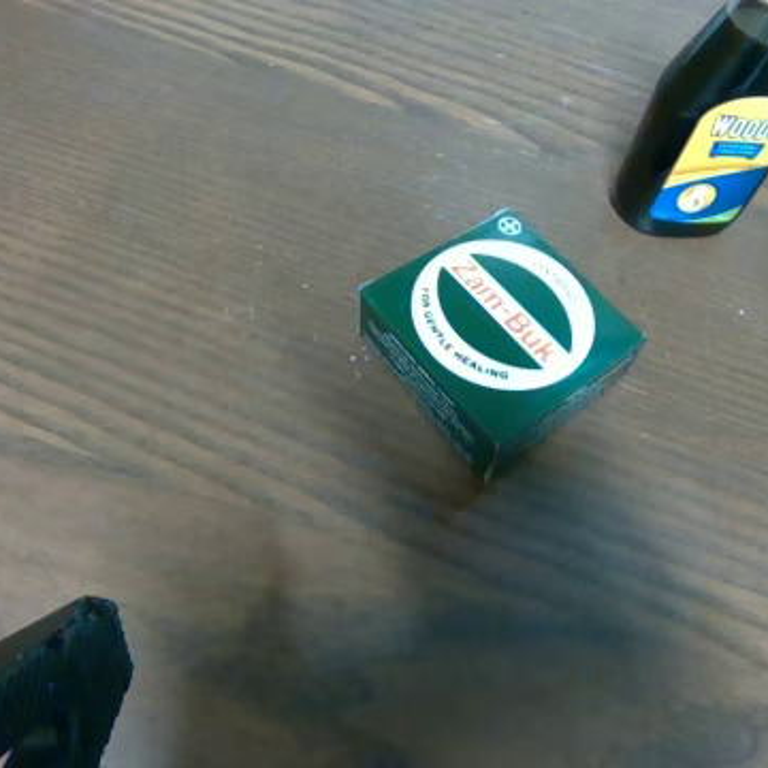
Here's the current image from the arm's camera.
If the left and right halves of the photo were swapped, would the bottle seen at (724, 118) end up in the right half?
A) yes
B) no
B) no
If the camera pans left, will the bottle seen at (724, 118) drift toward the middle of the frame?
A) no
B) yes
A) no
